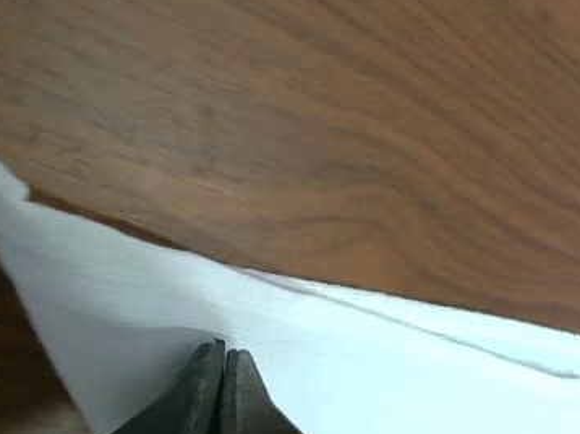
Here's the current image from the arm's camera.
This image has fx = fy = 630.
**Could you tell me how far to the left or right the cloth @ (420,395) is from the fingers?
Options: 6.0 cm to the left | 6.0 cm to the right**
6.0 cm to the right

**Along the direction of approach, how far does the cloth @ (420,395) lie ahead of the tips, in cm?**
2.1 cm

